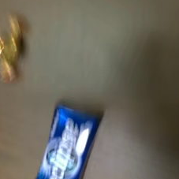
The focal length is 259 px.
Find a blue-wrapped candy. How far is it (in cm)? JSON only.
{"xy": [67, 153], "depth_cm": 20.3}
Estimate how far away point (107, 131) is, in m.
0.23
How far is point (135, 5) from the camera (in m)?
0.21
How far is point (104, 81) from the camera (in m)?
0.22
